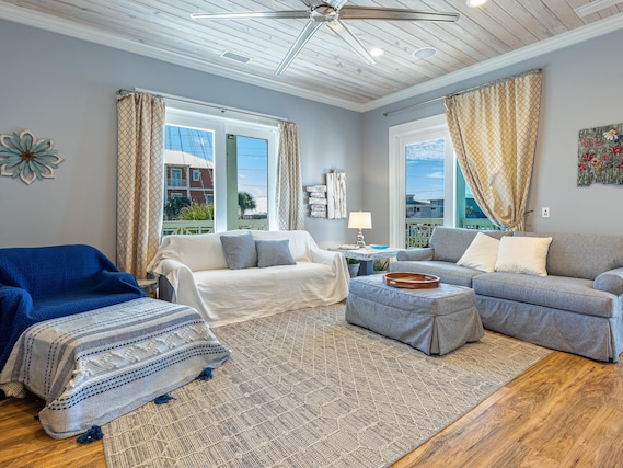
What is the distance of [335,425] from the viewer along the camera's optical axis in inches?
68.7

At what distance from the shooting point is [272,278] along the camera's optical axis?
3641 millimetres

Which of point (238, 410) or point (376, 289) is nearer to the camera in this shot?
point (238, 410)

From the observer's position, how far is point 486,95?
4.00 metres

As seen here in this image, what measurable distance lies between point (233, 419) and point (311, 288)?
2159 mm

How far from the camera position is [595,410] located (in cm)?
184

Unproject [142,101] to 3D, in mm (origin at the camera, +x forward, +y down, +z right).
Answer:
(3613, -1332, -1693)

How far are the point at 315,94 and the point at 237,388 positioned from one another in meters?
4.11

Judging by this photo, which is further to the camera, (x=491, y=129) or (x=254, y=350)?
(x=491, y=129)

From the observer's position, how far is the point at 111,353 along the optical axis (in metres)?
1.93

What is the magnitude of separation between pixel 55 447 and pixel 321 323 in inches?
83.5

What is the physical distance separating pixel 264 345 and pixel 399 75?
356cm

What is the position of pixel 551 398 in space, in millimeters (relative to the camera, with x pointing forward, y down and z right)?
(1976, 935, 1366)

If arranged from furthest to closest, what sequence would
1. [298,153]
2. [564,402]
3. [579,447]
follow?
1. [298,153]
2. [564,402]
3. [579,447]

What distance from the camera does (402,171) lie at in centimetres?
519

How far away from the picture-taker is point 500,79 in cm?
387

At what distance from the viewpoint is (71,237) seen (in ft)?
11.1

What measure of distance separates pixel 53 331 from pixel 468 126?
14.2ft

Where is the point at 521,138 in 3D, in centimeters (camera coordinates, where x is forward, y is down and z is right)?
(368, -101, 223)

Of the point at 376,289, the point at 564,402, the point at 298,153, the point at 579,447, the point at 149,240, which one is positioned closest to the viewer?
the point at 579,447

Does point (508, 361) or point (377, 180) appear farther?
point (377, 180)

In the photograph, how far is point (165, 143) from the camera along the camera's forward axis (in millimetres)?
3996

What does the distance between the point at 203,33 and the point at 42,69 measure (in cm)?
144
